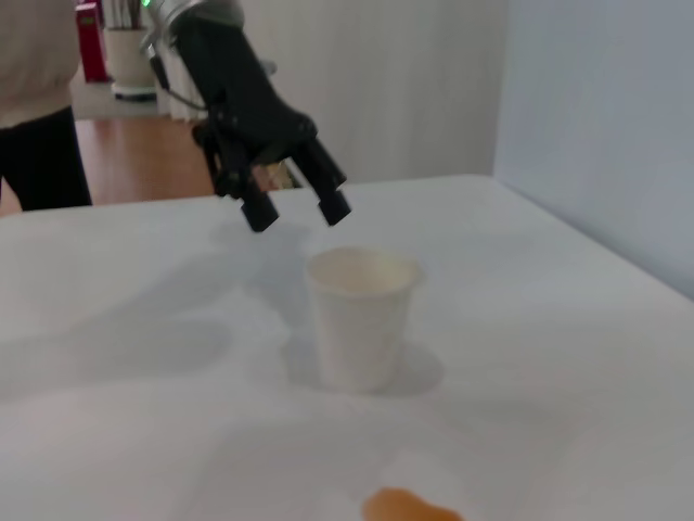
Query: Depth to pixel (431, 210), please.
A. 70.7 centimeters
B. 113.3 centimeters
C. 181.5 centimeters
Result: A
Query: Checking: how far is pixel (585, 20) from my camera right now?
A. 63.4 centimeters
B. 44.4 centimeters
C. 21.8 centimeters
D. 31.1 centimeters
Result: A
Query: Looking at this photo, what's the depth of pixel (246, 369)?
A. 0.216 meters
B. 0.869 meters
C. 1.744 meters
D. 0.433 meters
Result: D
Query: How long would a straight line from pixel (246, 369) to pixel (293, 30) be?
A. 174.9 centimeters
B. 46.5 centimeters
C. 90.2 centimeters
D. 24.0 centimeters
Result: A
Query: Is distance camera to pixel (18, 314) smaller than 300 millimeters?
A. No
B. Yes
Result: A
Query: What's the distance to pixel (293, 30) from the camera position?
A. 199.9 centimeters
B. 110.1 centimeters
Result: A
